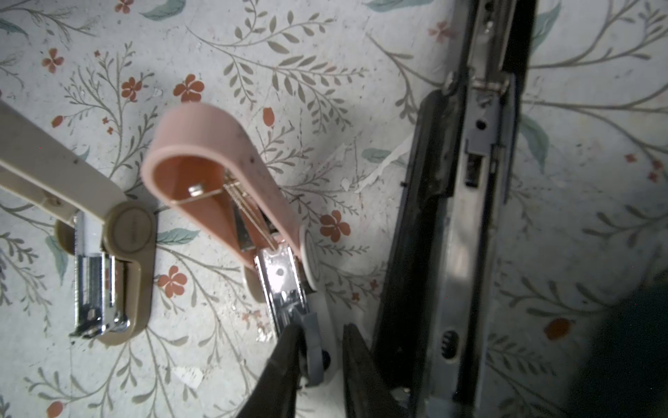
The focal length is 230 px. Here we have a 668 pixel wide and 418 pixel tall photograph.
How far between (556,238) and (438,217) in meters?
0.061

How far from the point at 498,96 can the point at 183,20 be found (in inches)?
6.33

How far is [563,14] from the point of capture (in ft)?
0.352

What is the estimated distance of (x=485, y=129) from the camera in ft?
0.265

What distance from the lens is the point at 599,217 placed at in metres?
0.100

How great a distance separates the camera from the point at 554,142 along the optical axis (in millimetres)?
104

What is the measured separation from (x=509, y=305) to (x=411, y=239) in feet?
0.173

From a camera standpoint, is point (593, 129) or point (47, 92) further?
point (47, 92)

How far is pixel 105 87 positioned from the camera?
0.445 ft

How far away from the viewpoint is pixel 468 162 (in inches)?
3.21

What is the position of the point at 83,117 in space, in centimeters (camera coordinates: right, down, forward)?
(-13.8, -4.7, 13.6)

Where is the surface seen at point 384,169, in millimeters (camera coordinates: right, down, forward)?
(30, -15, 112)

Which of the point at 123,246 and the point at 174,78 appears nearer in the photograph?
the point at 123,246

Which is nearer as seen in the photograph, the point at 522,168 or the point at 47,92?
the point at 522,168

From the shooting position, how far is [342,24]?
120 millimetres

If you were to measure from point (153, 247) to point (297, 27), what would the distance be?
0.434ft

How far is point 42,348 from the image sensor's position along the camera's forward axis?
12.9cm
